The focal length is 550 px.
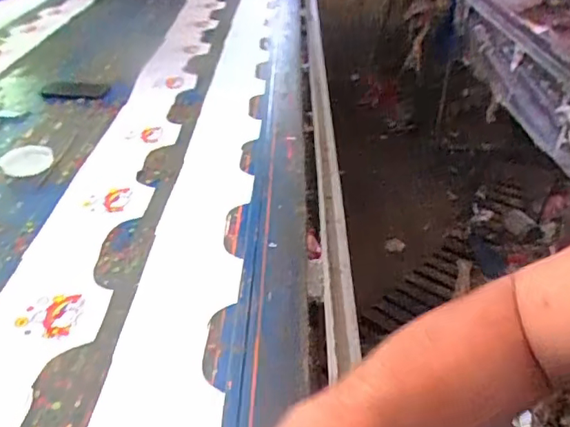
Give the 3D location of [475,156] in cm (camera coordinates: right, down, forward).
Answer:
(93.7, -27.9, 268.6)

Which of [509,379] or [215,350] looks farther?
[215,350]

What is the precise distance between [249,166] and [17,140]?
1.656ft

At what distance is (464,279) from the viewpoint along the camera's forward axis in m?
2.083

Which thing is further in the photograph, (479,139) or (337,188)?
(479,139)

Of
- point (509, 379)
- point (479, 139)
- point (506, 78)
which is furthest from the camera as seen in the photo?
point (479, 139)

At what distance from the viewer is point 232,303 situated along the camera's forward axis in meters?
0.725

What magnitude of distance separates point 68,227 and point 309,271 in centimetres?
38.8

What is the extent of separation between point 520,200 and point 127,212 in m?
1.846

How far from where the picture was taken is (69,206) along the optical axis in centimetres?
89.3

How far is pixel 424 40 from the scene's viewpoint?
275.4 centimetres

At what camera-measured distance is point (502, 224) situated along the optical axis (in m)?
2.248

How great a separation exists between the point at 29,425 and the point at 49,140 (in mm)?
671

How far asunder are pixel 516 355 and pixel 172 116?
1102mm

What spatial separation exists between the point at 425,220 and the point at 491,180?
1.297 feet

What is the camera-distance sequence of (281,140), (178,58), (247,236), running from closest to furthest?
(247,236), (281,140), (178,58)

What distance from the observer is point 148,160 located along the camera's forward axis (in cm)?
102.1

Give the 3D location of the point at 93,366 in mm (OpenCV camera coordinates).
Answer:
(-218, 175, 619)

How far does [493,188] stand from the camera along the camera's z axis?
2.331 metres

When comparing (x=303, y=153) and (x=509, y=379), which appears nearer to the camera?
(x=509, y=379)

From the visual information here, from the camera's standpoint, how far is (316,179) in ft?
3.512

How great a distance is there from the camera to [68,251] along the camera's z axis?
2.643ft

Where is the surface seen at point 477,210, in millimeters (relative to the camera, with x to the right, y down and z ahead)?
(815, -13, 2313)
